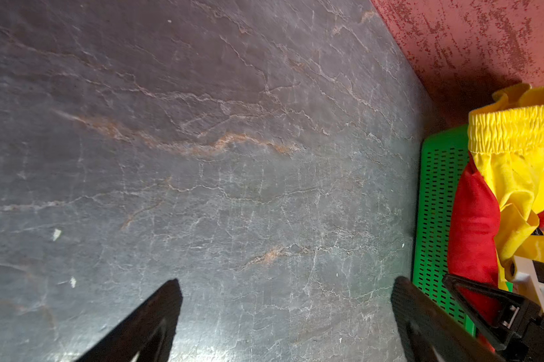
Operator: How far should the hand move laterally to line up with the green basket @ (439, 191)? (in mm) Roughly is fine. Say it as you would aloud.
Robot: Right: two hundred sixty-six millimetres
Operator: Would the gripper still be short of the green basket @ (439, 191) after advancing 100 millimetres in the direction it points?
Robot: Yes
